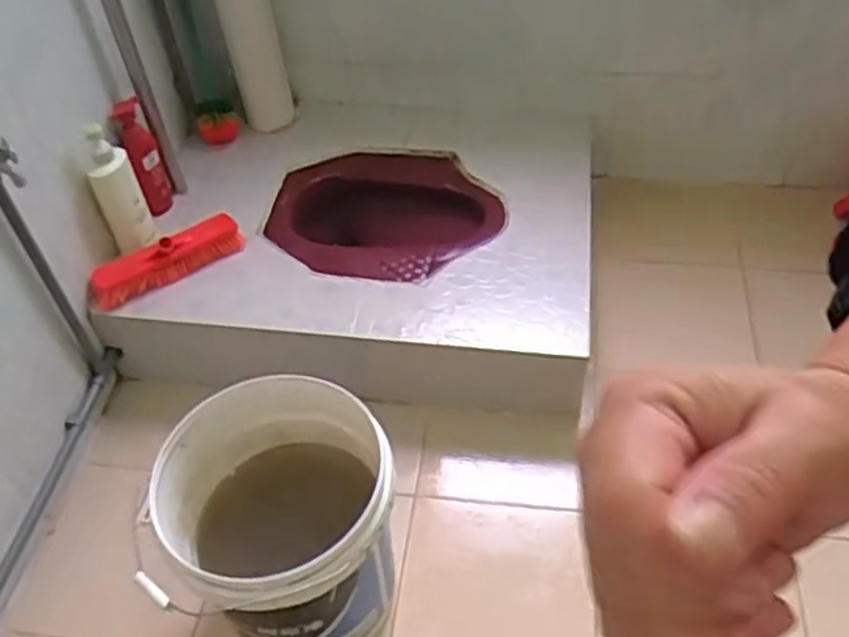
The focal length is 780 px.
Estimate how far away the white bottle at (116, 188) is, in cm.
138.5
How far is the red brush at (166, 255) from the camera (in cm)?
142.3
